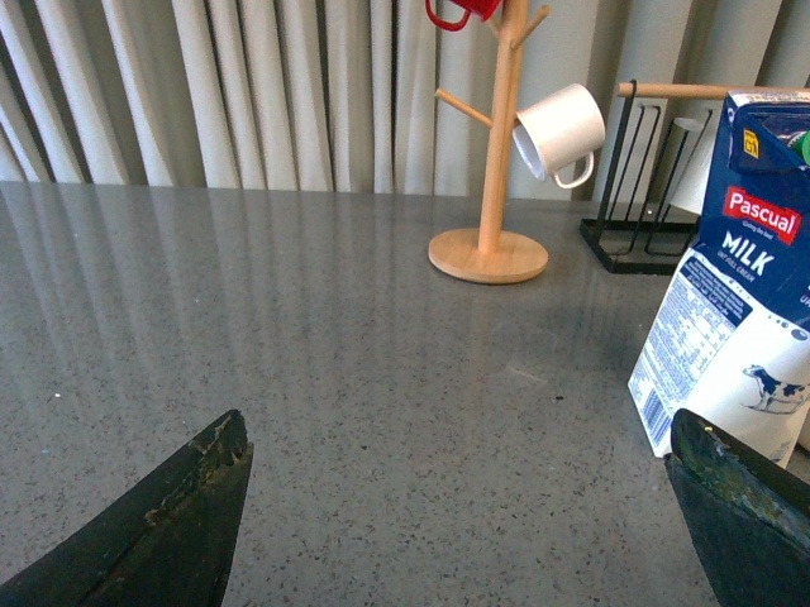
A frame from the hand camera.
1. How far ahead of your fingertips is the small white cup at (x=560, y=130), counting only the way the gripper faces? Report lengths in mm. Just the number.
399
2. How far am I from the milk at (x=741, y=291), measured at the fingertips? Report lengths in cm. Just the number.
22.3
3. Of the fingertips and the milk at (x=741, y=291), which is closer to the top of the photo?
the milk at (x=741, y=291)
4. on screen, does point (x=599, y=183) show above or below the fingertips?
above
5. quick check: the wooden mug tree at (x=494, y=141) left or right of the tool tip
right
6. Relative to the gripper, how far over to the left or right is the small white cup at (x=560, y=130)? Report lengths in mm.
132 to the right
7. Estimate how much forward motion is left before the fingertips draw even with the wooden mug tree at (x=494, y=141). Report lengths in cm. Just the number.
41.3
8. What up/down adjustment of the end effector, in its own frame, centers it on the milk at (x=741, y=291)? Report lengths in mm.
48 down
